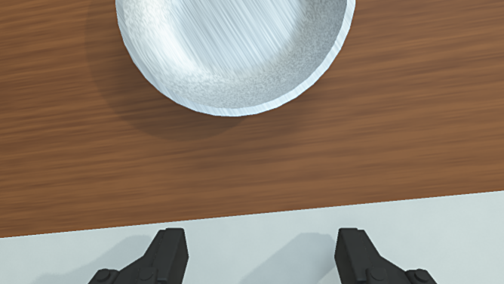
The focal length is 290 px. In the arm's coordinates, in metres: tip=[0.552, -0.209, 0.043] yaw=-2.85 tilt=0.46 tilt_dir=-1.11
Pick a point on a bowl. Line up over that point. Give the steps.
Bowl: at (235, 18)
Spot straight below the gripper: (262, 234)
Offset right in the image ≈ -0.012 m
Offset up in the image ≈ 0.098 m
Image right, in the arm's axes = (cos(yaw), sin(yaw)) = (cos(-2.85), sin(-2.85)) = (-0.958, -0.287)
Image up, in the arm's axes = (-sin(yaw), cos(yaw)) = (0.287, -0.958)
Move = offset right × image right + offset up × image up = -0.012 × (-0.958, -0.287) + 0.098 × (0.287, -0.958) = (0.040, -0.090) m
New position = tip + move = (0.552, -0.209) + (0.040, -0.090) = (0.592, -0.299) m
Length of the move = √(0.040² + (-0.090)²) = 0.098 m
Lined up before the move (within 0.02 m)? 0.098 ≥ 0.02, so no
